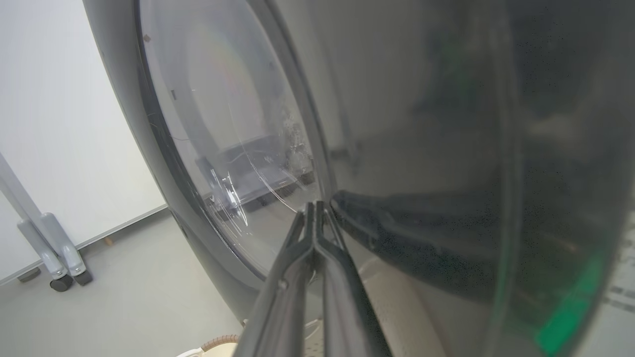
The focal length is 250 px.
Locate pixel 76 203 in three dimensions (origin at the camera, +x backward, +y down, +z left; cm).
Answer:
(-87.2, 9.6, 89.5)

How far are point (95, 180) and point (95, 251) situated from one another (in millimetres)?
301

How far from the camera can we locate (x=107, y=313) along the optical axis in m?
0.666

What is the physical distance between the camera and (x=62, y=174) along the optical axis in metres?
0.824

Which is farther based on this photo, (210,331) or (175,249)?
(175,249)

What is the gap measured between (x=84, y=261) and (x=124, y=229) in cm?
18.9

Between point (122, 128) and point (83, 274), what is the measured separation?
536mm

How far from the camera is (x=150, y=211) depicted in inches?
42.02

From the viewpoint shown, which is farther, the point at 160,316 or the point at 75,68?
the point at 75,68

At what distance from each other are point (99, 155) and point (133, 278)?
480mm

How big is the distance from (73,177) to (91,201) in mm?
108

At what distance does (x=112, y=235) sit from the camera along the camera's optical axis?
1.038 meters

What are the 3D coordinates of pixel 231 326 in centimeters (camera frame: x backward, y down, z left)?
(-56.7, 35.1, 20.1)

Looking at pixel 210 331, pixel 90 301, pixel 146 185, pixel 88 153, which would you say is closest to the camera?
pixel 210 331

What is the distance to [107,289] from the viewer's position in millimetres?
748

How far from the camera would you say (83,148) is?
2.776 feet

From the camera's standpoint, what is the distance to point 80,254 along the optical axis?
37.47 inches

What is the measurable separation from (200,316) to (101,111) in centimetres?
80.9

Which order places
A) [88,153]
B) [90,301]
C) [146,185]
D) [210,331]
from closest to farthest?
[210,331] < [90,301] < [88,153] < [146,185]

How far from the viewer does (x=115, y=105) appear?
0.877m

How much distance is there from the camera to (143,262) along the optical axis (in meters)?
0.840

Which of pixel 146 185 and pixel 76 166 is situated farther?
pixel 146 185

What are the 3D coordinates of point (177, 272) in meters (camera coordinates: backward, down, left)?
(-0.764, 0.302, 0.442)
